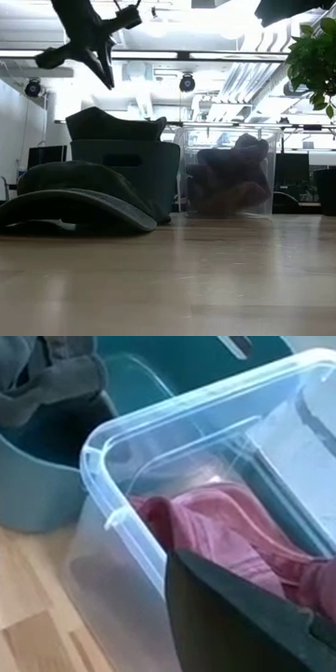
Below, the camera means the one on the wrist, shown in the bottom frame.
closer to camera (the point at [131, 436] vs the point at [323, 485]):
the point at [131, 436]
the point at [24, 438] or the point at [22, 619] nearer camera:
the point at [22, 619]
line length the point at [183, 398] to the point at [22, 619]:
0.188 m
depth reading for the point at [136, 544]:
0.276 m
